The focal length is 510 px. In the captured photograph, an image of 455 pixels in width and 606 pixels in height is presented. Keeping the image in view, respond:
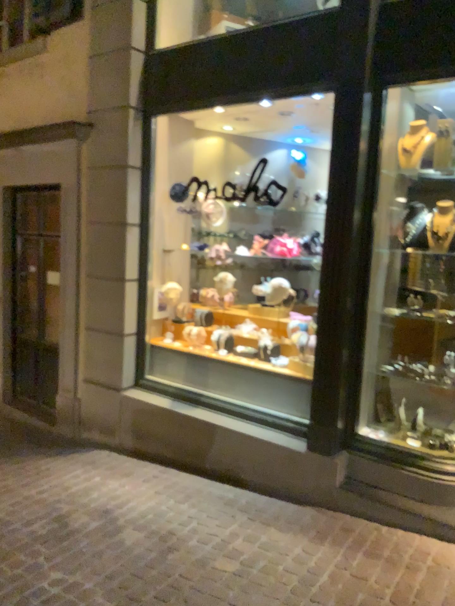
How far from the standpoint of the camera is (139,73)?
420cm

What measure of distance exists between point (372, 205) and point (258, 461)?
1.92m

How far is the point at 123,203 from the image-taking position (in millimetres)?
4305

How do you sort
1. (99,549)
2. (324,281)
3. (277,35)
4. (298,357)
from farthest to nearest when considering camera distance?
1. (298,357)
2. (277,35)
3. (324,281)
4. (99,549)

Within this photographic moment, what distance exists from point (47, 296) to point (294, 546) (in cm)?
323

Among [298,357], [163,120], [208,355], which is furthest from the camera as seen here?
[163,120]

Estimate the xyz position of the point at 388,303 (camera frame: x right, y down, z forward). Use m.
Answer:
(1.22, 0.05, 3.85)

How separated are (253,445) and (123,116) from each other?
9.31 feet

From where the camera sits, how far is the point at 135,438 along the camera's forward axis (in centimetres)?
437

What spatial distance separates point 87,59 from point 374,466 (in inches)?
157

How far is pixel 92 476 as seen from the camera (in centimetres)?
385

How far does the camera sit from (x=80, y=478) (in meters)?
3.81

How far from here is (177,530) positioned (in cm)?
305

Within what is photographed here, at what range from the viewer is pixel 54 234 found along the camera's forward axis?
479 cm

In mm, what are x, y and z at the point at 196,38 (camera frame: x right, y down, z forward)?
(-229, -1984, 3920)

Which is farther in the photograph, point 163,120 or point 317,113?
point 163,120

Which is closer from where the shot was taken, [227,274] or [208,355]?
[208,355]

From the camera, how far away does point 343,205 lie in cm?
321

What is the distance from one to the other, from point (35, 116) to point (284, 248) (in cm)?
267

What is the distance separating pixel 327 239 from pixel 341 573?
1.88 metres

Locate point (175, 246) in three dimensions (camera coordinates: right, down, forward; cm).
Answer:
(-48, -47, 482)

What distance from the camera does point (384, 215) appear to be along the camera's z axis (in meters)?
3.47

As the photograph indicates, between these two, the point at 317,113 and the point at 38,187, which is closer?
the point at 317,113
